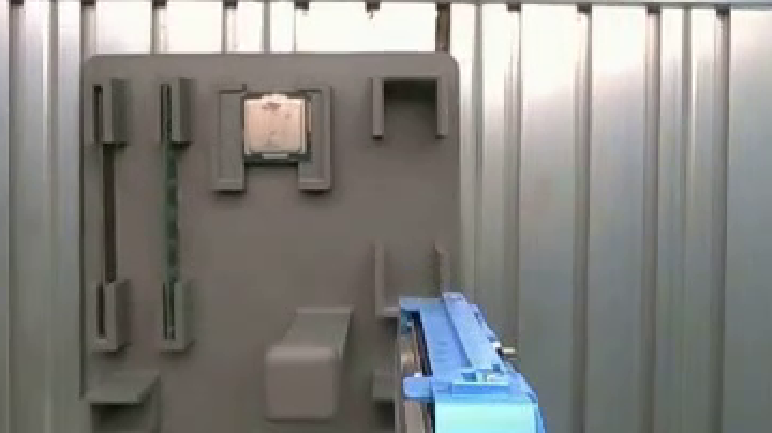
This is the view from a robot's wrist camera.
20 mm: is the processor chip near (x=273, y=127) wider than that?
yes
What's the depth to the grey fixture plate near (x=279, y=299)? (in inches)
roughly 18.4 in
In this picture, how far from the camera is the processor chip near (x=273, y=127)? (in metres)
roughly 0.451 m
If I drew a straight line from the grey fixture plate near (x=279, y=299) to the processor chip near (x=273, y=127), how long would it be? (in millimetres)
roughly 95 mm
